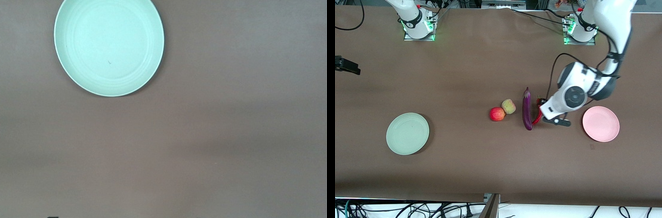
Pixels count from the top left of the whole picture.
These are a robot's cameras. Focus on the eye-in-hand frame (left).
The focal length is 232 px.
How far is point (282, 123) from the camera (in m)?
0.565
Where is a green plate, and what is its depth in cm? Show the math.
Pixel: (109, 43)
Edges: (55, 46), (164, 46)
Span in the image = 164 − 55 = 109 px
Real span ≈ 22.9 cm
Distance = focal length × real span ÷ span in the image = 232 × 22.9 ÷ 109 = 48.7 cm
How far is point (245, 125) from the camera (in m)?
0.565
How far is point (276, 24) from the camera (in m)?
0.491
